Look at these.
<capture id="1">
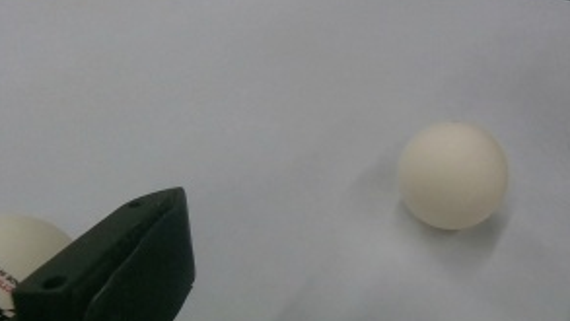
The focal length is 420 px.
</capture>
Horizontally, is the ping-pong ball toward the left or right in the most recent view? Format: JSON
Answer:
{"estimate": "right"}
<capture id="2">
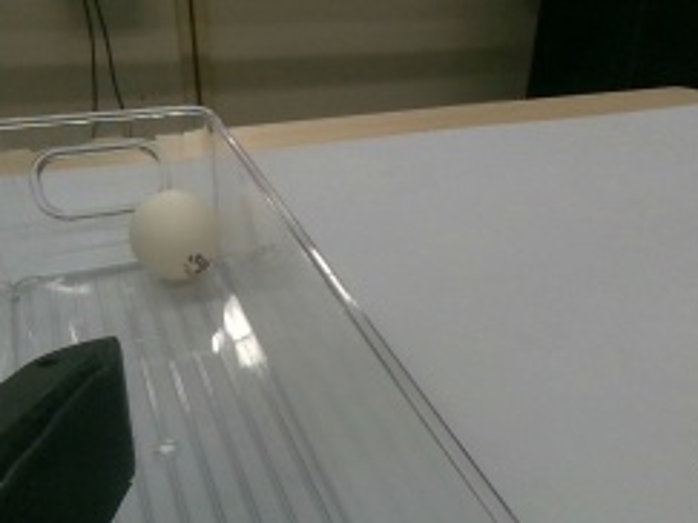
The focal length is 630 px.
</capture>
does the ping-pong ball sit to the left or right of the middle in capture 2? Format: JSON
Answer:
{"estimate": "left"}
